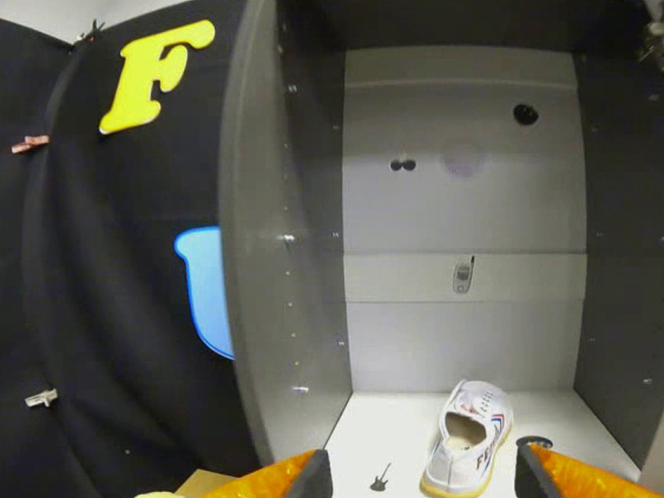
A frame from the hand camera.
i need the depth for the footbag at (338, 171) I can't tell, because I don't see any footbag.
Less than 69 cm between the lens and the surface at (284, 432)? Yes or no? Yes.
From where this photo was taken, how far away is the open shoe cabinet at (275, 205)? Depth: 33.5 cm.
